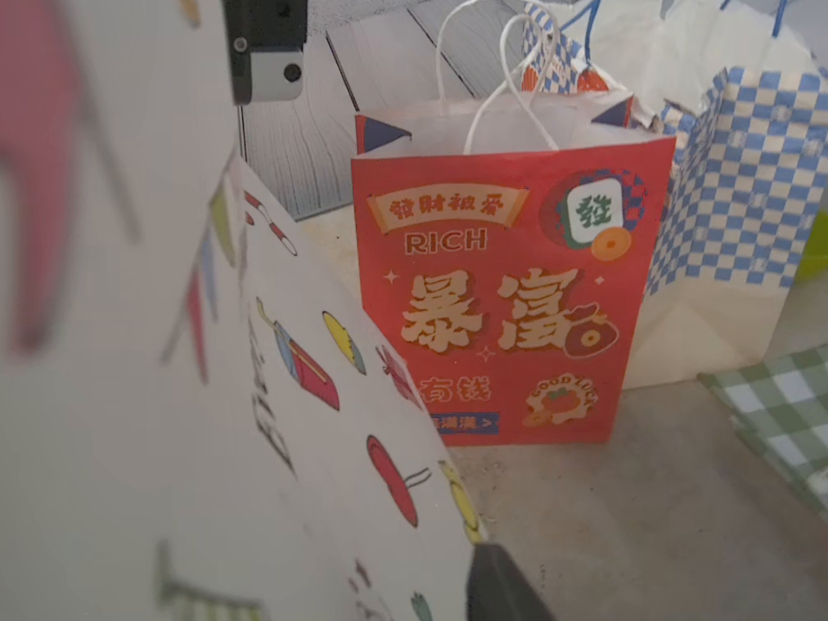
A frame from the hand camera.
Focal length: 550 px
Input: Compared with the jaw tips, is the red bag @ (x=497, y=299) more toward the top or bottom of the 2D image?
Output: Top
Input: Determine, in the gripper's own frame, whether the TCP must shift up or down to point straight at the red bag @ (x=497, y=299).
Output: Down
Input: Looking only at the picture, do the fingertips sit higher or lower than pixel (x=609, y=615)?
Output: Higher
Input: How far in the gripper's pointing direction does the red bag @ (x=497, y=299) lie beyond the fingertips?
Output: About 284 millimetres
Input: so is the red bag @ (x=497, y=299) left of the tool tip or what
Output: No
